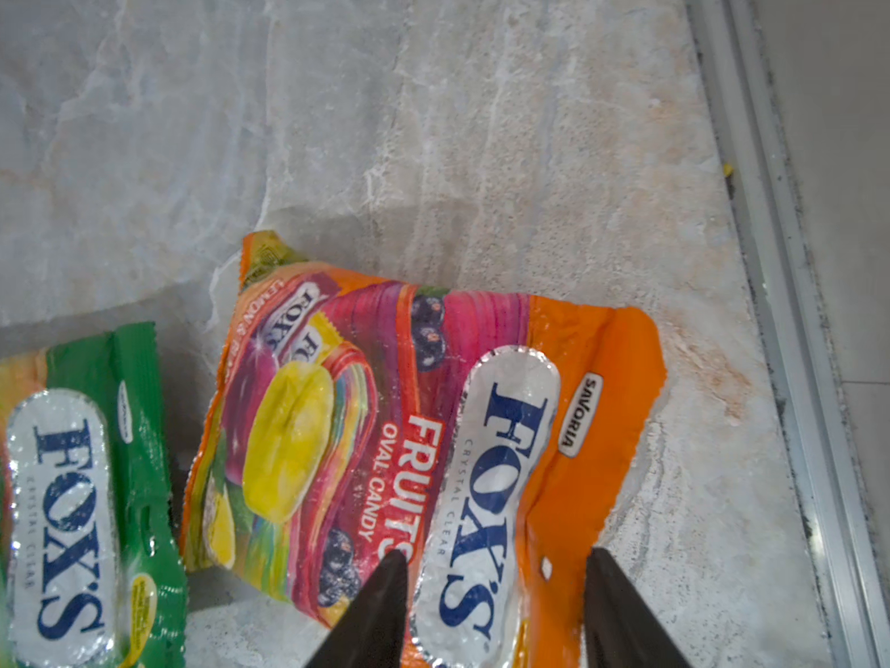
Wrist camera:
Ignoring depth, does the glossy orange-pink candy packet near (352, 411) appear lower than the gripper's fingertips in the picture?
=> no
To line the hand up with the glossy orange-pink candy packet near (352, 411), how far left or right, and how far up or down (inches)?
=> left by 1.6, up by 0.8
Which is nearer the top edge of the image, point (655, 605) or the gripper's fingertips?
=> the gripper's fingertips
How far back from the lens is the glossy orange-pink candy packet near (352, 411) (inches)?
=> 4.6
